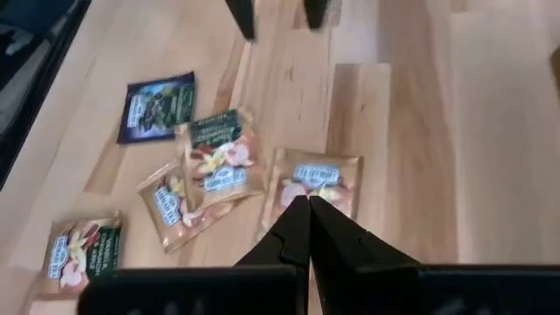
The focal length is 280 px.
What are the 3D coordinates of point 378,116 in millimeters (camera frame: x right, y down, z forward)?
(70, -30, 213)

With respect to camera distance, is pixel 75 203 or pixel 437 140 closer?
pixel 437 140

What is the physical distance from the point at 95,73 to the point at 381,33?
11.51 inches

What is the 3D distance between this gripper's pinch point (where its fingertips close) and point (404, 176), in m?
0.110

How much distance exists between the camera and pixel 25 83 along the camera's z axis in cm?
32.1

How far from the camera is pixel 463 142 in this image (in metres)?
0.192

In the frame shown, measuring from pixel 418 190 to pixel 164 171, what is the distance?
196 millimetres

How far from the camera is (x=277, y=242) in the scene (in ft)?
0.223

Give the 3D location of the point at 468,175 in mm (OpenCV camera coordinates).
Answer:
(119, 12, 184)

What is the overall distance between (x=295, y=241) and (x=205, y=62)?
24.4cm

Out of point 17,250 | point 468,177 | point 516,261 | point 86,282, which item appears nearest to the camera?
point 516,261

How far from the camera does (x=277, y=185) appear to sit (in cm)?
21.1

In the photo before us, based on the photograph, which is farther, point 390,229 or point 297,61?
point 297,61

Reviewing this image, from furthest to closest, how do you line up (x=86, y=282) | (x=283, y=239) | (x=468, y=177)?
(x=86, y=282) > (x=468, y=177) > (x=283, y=239)

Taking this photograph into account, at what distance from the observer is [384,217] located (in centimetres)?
18.8

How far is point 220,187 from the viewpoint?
215mm

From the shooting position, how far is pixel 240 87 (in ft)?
0.828

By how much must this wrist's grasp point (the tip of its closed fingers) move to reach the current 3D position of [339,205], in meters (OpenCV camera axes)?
(0.026, 0.014, 0.084)

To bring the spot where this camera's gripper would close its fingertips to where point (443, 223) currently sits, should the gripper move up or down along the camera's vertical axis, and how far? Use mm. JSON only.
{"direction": "down", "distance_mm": 23}

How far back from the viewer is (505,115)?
7.55 inches

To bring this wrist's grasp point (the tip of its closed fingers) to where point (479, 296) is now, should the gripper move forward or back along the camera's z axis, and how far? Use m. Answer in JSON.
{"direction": "back", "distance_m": 0.073}

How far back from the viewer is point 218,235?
0.210 meters

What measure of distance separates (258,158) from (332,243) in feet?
0.517

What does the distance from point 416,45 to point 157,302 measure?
0.817 ft

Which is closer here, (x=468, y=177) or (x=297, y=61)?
(x=468, y=177)

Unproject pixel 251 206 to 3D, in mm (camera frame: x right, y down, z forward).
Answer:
(-25, 36, 212)

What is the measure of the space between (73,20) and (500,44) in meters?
0.451
